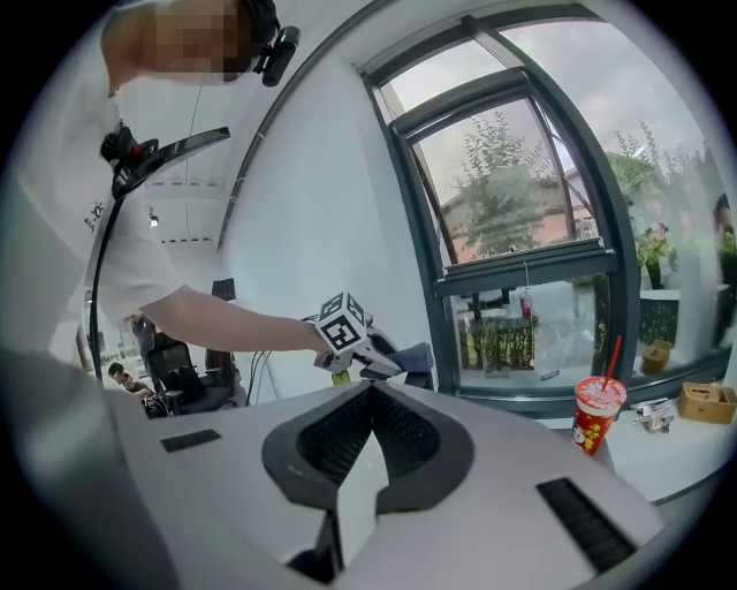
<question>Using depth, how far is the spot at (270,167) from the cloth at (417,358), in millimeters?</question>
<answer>Around 1526 millimeters.</answer>
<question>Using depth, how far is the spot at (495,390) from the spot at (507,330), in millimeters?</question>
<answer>Around 375 millimeters.</answer>
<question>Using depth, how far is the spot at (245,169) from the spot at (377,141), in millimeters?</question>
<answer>Around 1741 millimeters.</answer>
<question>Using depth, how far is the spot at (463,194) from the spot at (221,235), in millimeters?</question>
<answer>Around 3589 millimeters.</answer>
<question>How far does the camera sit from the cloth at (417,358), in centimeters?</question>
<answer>Depth: 32.1 centimeters.</answer>
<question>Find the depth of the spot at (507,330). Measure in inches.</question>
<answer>It's roughly 35.6 inches from the lens.</answer>
